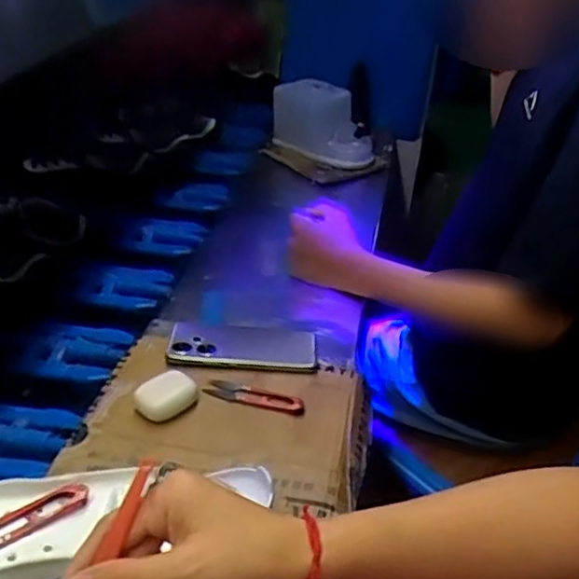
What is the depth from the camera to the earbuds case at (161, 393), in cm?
63.6
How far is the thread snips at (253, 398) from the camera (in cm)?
66.8
